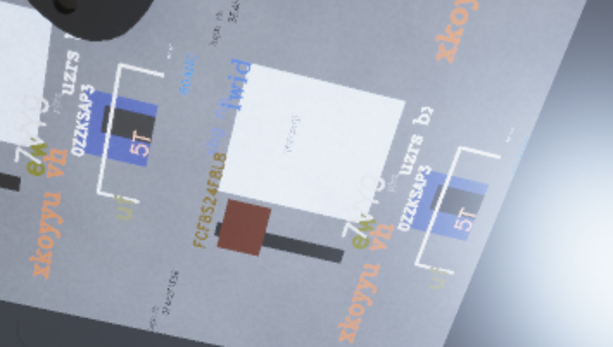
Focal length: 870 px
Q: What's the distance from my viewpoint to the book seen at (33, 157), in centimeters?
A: 16.0 centimeters
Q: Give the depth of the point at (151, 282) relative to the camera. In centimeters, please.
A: 17.2 centimeters
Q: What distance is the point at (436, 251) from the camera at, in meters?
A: 0.169 meters
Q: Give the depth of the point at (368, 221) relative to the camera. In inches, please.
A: 6.5 inches
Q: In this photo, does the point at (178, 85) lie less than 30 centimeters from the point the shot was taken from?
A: yep
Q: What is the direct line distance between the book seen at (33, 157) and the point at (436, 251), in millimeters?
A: 78 millimeters
